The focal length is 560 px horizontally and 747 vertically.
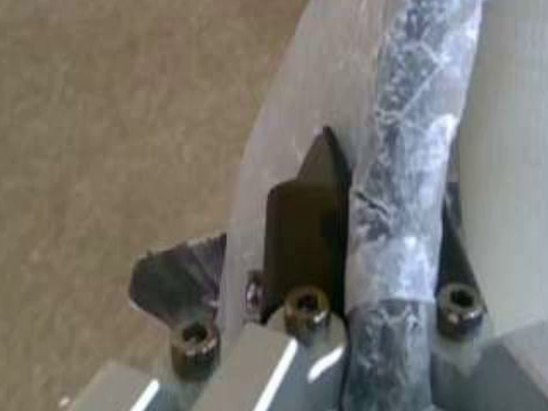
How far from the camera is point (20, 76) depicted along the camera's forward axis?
1.714 feet

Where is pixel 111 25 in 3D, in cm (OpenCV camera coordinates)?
(-16.1, -13.4, 55.8)

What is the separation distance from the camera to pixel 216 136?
19.91 inches

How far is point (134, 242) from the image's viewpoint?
45.7cm

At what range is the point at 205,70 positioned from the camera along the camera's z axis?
0.539m

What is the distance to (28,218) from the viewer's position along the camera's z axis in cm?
46.1

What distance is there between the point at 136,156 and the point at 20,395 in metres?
0.170

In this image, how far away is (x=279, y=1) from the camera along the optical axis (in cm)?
58.5

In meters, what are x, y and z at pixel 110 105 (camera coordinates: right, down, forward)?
(-0.148, -0.069, 0.514)

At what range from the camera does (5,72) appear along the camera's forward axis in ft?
1.714

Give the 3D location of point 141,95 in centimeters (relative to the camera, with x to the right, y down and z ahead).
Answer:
(-12.2, -7.7, 52.1)

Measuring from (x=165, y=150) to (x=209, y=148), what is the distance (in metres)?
0.039

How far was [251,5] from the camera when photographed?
58.1cm

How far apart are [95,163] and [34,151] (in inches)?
2.07

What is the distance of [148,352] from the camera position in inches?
16.24
